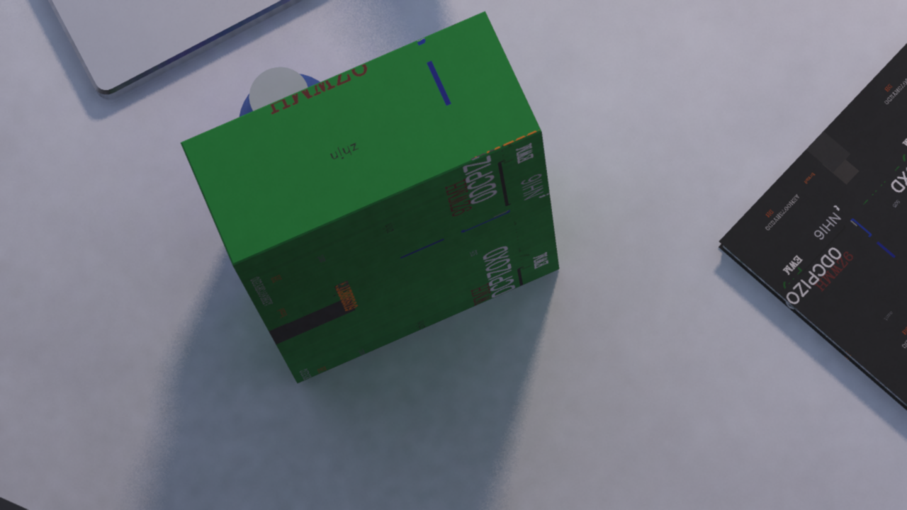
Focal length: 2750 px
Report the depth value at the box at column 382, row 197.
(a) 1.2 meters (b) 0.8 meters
(a)
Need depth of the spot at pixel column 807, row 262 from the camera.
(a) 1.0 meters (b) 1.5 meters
(b)
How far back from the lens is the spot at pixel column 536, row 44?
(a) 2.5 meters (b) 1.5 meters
(b)
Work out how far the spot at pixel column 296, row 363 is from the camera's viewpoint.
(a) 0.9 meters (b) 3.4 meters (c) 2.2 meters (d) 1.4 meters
(d)
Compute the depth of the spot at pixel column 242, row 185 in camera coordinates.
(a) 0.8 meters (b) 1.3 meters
(b)
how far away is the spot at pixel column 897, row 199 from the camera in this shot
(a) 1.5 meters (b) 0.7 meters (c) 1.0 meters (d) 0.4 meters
(a)
